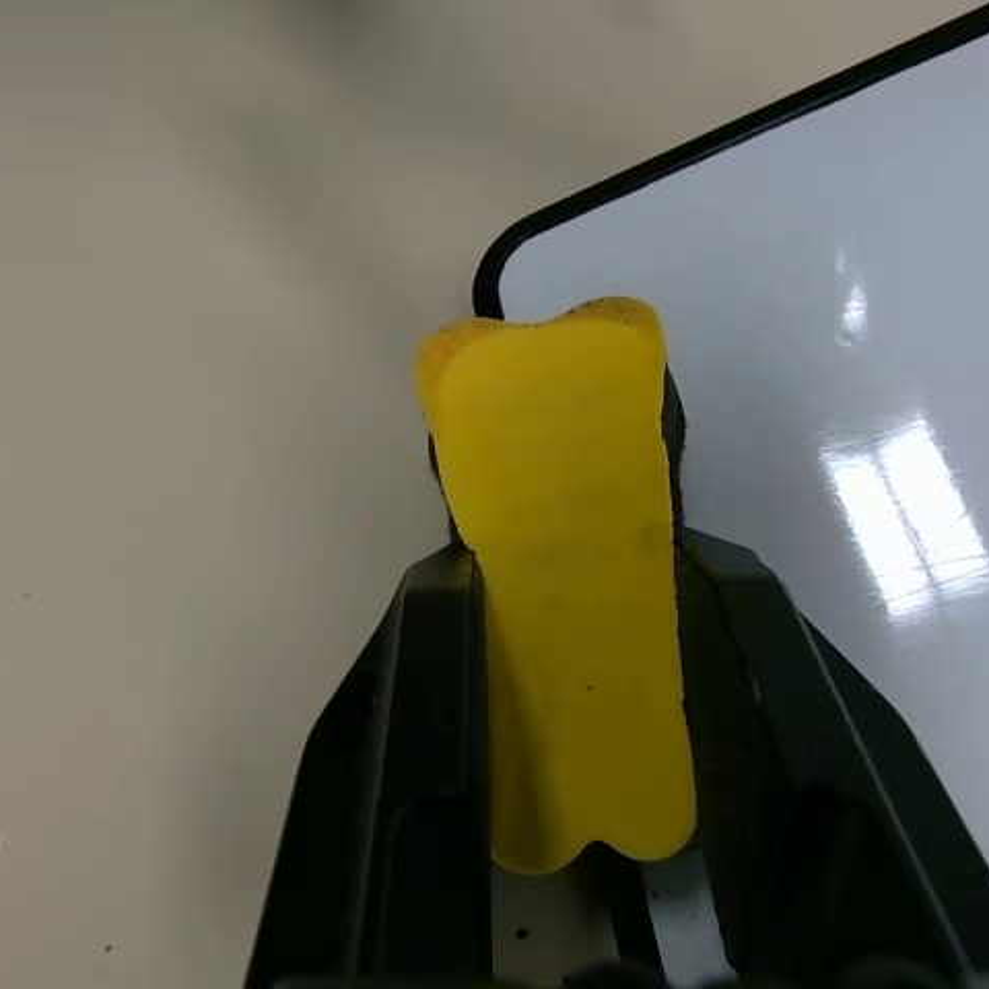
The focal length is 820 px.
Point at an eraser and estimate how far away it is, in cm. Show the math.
Location: (567, 559)
Edges: (536, 321), (600, 841)
Size in pixels = √((600 − 536)² + (841 − 321)²) = 524 px
Physical size ≈ 6.0 cm
Distance = focal length × physical size / size in pixels = 820 × 6.0 / 524 = 9.4 cm
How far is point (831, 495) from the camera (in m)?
0.104
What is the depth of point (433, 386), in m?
0.100
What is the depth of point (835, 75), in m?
0.119
